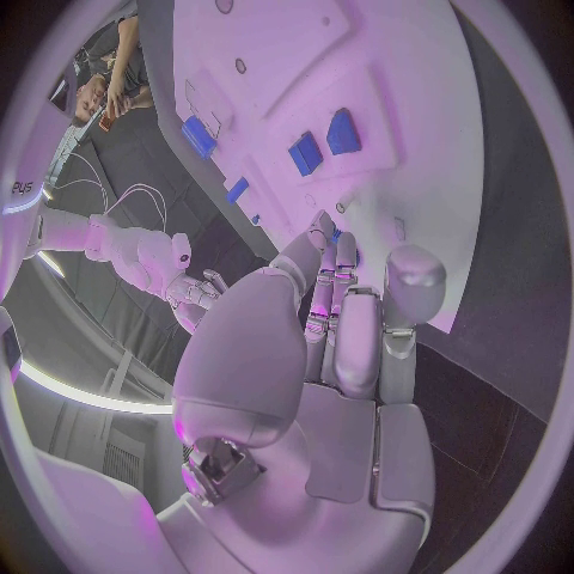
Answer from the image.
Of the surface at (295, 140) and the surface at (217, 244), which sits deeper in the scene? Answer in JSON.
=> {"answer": "surface at (217, 244)"}
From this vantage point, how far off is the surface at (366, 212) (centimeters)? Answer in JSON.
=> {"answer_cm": 13}
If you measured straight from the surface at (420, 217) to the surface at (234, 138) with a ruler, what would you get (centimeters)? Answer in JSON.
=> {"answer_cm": 23}
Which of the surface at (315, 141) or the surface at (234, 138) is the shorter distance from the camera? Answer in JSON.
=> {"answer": "surface at (315, 141)"}
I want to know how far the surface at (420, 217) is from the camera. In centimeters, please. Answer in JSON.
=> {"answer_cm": 9}
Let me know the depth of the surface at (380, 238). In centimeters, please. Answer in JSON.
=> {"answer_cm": 14}
